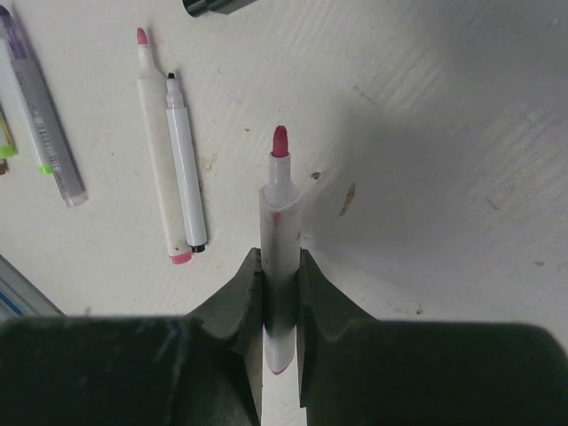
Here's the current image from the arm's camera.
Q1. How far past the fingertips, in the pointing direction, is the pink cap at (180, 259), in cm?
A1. About 1.6 cm.

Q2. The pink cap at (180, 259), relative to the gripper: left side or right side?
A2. Left.

